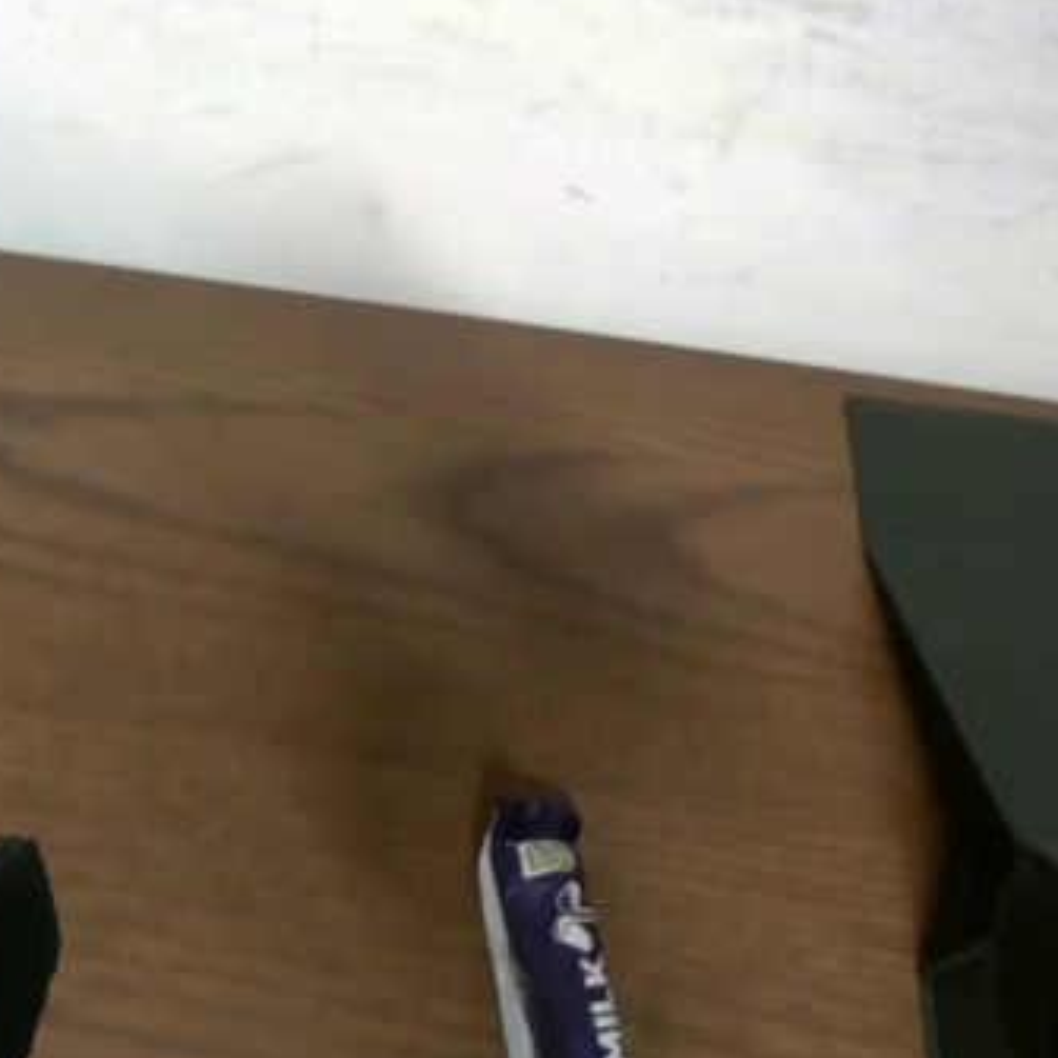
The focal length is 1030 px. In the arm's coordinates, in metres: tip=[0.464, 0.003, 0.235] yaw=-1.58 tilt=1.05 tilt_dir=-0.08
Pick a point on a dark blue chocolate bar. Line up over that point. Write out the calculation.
Dark blue chocolate bar: pixel (554, 977)
Where the gripper would land: below the image
Offset right in the image: about 0.038 m
Offset up in the image: about 0.032 m
Image right, in the arm's axes = (cos(yaw), sin(yaw)) = (cos(-1.58), sin(-1.58)) = (-0.009, -1.000)
Image up, in the arm's axes = (-sin(yaw), cos(yaw)) = (1.000, -0.009)
Move = offset right * image right + offset up * image up = 0.038 * (-0.009, -1.000) + 0.032 * (1.000, -0.009) = (0.032, -0.038) m
New position = tip + move = (0.464, 0.003) + (0.032, -0.038) = (0.496, -0.035) m
Length of the move = sqrt(0.032^2 + (-0.038)^2) = 0.050 m
Lined up before the move (within 0.02 m)? 0.050 >= 0.02, so no
